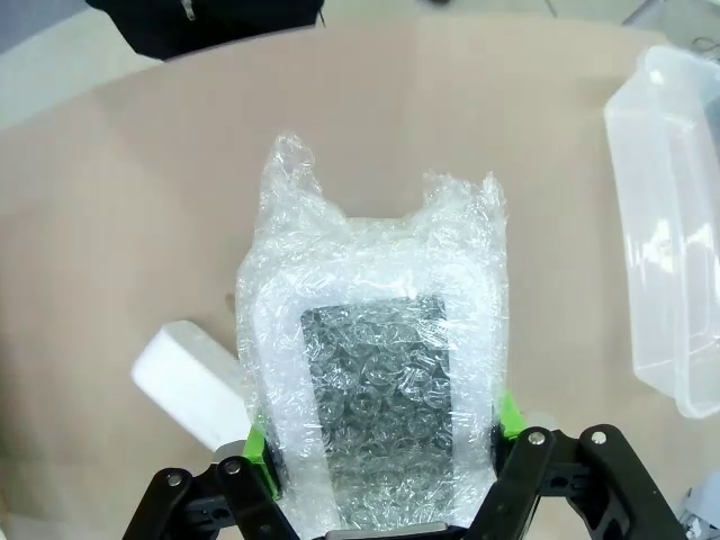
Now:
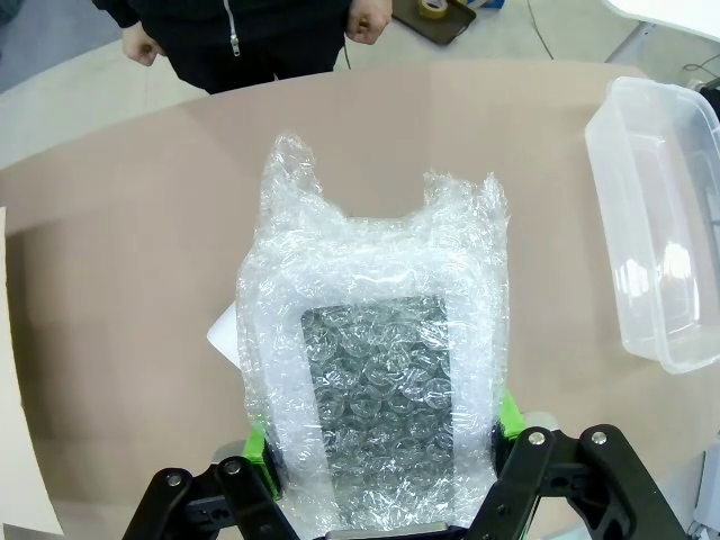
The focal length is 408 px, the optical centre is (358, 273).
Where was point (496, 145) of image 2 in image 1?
[496, 122]
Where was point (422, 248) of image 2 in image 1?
moved
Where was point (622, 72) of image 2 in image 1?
[651, 40]
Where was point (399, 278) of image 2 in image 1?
moved
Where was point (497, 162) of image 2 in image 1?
[497, 143]
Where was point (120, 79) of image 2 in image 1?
[100, 45]
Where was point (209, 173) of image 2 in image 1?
[144, 160]
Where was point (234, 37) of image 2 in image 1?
[187, 1]
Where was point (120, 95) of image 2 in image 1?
[100, 61]
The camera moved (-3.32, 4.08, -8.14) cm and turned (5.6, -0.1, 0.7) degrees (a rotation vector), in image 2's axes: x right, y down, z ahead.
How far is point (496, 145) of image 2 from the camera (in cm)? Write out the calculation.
Match in image 1: (496, 122)
Lens distortion: too large to triangulate
Estimated depth ≈ 43.9 cm
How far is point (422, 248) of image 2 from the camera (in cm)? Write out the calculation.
Match in image 1: it moved, so can't triangulate
Estimated depth ≈ 10.3 cm
